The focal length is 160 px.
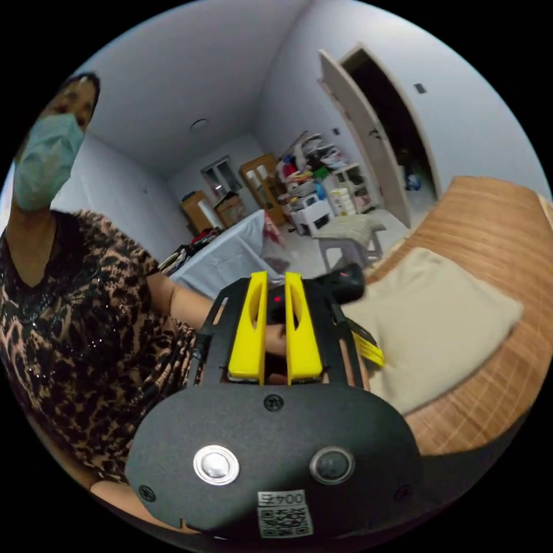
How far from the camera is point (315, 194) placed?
222.8 cm

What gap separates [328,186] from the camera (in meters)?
2.14

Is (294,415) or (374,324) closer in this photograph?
(294,415)

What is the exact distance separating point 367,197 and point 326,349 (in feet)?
8.97

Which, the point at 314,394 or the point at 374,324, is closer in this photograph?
the point at 314,394

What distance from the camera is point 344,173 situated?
1.90 metres

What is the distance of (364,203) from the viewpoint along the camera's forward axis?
208.2 centimetres

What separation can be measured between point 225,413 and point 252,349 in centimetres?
3.1

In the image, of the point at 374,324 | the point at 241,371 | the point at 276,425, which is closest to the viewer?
the point at 276,425

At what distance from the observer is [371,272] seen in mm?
462

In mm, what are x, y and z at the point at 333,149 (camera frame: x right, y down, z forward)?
(847, -2008, 1886)

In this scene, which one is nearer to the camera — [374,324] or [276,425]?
[276,425]

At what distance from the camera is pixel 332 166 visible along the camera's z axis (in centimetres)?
193.5

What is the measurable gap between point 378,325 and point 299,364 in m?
0.30

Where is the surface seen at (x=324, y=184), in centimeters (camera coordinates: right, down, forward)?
(70.7, -147.4, 214.8)

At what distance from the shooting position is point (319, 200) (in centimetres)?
227.2

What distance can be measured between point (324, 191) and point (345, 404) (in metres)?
2.69

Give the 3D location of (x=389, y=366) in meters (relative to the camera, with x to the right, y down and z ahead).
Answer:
(0.195, 0.148, 0.216)

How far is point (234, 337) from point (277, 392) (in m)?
0.04

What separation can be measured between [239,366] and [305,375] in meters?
0.03

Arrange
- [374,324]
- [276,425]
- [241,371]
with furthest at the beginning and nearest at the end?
[374,324] → [241,371] → [276,425]

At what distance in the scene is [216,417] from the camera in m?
0.04

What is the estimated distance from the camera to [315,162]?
2.08m
